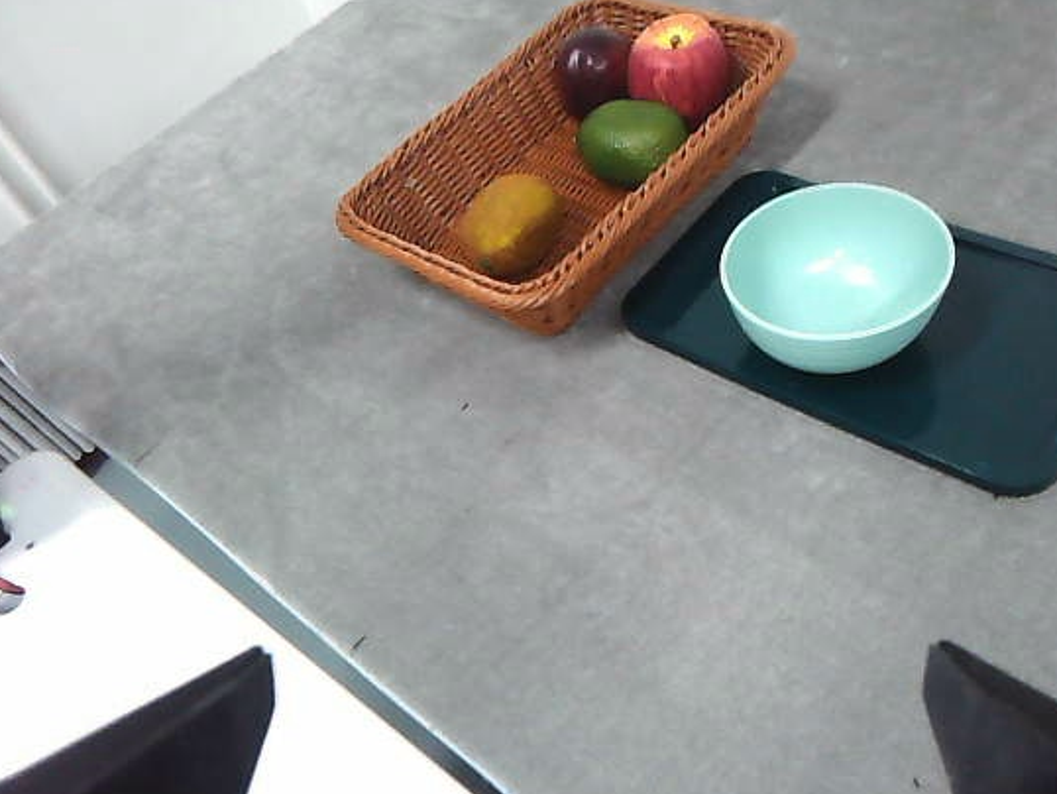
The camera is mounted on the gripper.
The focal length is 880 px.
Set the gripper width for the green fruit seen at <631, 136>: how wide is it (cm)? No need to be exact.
6
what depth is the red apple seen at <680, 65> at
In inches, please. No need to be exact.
23
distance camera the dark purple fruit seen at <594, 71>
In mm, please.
611
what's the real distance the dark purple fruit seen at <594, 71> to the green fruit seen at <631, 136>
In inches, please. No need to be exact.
3
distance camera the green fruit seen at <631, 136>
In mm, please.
568
